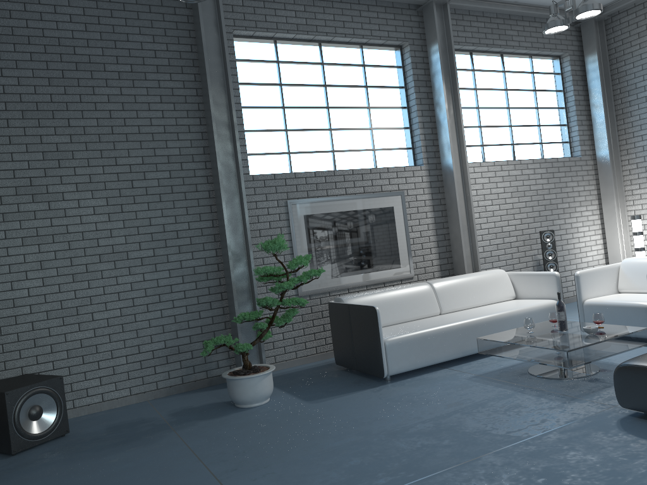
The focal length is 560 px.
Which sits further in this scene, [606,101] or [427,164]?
[606,101]

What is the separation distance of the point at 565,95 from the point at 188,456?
719cm

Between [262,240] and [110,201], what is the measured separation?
149cm

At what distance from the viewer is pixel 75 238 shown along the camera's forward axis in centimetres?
491

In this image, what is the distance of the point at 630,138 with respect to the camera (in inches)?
308

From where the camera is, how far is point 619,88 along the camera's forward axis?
7881mm

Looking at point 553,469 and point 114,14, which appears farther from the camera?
point 114,14

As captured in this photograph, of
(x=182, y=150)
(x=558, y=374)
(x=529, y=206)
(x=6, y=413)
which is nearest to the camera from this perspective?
(x=6, y=413)

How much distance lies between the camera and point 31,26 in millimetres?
4845

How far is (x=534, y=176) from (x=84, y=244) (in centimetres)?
565

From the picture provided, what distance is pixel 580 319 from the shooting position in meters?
5.47

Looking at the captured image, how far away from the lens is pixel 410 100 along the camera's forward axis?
678 centimetres

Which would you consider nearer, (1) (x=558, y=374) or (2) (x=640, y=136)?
(1) (x=558, y=374)

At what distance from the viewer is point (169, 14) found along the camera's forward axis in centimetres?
540

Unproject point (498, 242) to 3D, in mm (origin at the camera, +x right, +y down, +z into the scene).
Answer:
(2243, -4, 7169)

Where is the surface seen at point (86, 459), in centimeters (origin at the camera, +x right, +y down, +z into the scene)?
(-157, 144, 373)

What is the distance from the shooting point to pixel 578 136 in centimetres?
797

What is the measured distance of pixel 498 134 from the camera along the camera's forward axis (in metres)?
7.53

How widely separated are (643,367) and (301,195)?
364cm

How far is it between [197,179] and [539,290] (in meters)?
3.69

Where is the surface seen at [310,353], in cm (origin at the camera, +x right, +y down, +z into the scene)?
(-14, 117, 588)

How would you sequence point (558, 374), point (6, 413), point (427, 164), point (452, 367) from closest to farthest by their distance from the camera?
point (6, 413)
point (558, 374)
point (452, 367)
point (427, 164)

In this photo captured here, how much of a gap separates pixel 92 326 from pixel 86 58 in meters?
2.40
